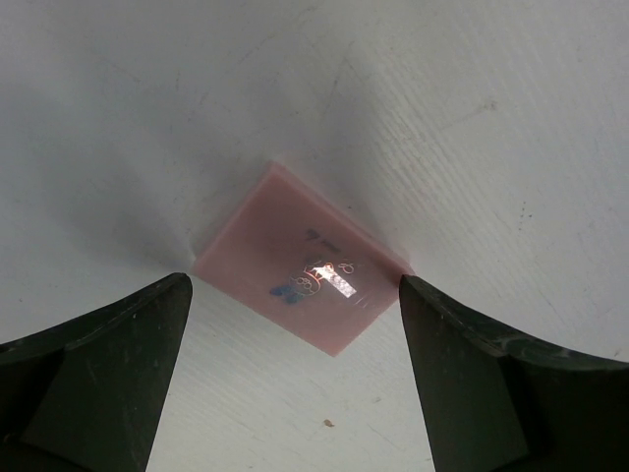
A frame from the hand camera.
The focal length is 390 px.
Input: Estimate depth: the flat pink square puff at (x=300, y=280). In inches, please.
Output: about 6.2 inches
Input: Estimate how far from the lens point (x=249, y=286) is. In inches, please.
Output: about 6.2 inches
Input: Can you tell how far point (x=278, y=169) is from the camera, in inches?
Output: about 5.5 inches
Input: Compute the depth of point (x=238, y=108) in camera coordinates. In inches, please.
Output: about 5.1 inches
Input: How far apart are point (x=72, y=435) and the flat pink square puff at (x=300, y=280) in real space, point to point, in inches?
Output: about 3.7 inches
Input: Is point (x=54, y=63) in front of point (x=72, y=435), as seen from the camera?
Output: no
